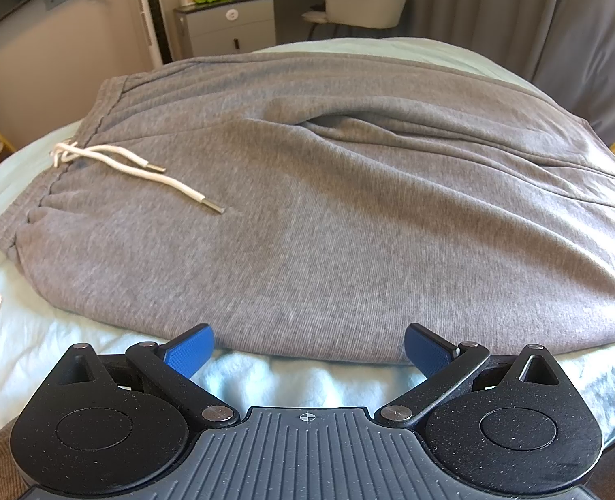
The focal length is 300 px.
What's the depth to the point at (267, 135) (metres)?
0.251
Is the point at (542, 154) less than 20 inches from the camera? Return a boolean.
True
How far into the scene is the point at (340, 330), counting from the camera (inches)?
6.8
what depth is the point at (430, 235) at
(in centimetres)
21.7
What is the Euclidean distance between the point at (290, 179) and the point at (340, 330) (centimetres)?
12.8
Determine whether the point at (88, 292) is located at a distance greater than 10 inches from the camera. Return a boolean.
False
